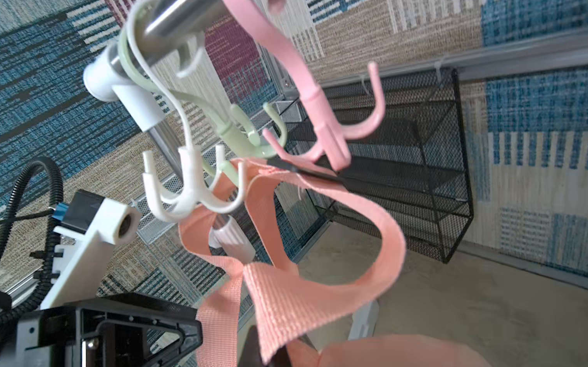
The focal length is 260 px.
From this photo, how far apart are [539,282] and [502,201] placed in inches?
5.66

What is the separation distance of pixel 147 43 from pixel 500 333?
0.621 meters

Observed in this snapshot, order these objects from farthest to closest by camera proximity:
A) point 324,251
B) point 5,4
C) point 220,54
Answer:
point 324,251, point 220,54, point 5,4

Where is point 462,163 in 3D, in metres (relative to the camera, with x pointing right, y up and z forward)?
(0.293, 0.032, 0.505)

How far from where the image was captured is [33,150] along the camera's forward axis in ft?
1.316

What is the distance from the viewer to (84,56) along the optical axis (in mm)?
435

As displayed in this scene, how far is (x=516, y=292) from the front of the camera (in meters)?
0.515

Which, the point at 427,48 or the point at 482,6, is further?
the point at 427,48

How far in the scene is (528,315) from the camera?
481 millimetres

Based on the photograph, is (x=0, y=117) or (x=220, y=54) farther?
(x=220, y=54)

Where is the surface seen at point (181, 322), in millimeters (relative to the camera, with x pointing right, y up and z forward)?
(-81, -93, 175)

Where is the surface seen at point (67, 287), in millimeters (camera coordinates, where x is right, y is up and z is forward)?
(-164, -70, 168)

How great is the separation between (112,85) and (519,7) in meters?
0.481

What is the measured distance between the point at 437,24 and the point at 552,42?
0.145m

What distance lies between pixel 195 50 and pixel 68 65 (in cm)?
45.1

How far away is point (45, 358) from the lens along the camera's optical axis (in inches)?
5.42

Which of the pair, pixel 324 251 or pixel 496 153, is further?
pixel 324 251

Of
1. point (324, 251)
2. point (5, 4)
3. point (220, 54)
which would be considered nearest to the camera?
point (5, 4)

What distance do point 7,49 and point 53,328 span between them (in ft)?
1.525

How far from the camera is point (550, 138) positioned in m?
0.443

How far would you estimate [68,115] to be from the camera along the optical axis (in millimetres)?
429

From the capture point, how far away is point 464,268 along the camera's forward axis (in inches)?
23.00

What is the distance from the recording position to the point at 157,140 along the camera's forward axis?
0.209 metres
